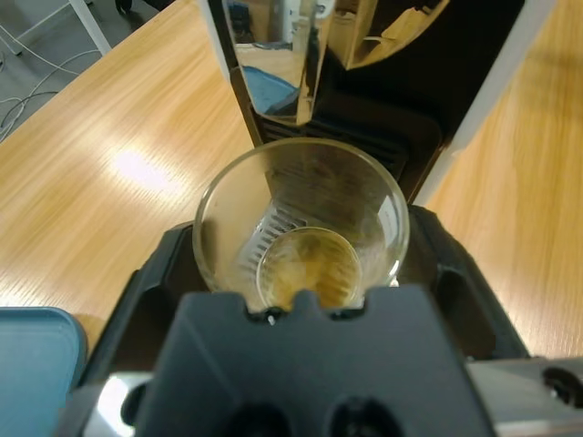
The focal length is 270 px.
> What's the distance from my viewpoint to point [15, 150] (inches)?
10.8 in
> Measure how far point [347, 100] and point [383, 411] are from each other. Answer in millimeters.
91 mm
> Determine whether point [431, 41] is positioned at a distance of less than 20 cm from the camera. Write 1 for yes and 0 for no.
1
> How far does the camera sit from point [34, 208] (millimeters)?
239 mm
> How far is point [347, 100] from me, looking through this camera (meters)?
0.094 m
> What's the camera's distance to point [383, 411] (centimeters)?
4.1 cm
